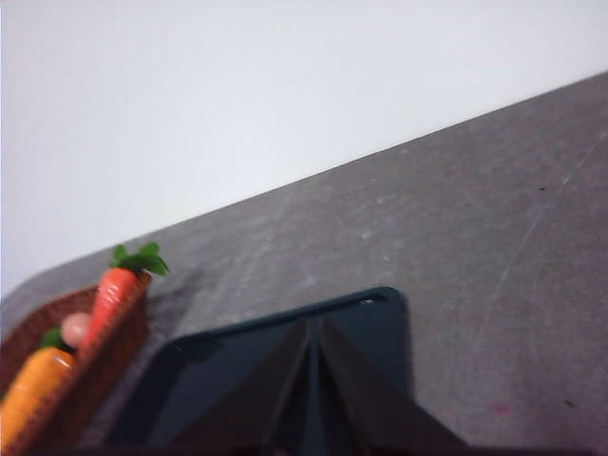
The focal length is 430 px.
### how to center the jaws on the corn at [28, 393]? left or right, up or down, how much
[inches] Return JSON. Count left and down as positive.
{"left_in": 10.5, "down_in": 8.6}

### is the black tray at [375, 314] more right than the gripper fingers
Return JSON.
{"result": true}

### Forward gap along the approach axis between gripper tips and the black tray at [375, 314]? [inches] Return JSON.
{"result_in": 8.2}

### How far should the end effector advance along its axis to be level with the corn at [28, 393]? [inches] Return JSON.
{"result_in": 8.4}

